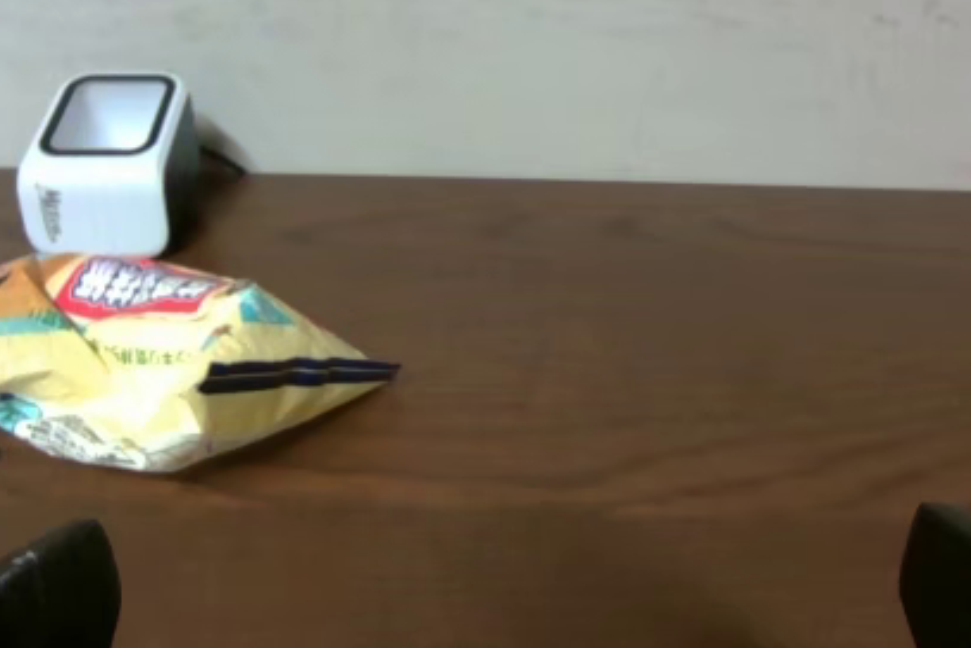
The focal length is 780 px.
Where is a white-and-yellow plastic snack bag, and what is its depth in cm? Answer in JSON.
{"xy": [139, 363], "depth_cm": 32.6}
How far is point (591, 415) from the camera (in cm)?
37.3
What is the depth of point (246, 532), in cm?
31.0
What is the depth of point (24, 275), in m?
0.348
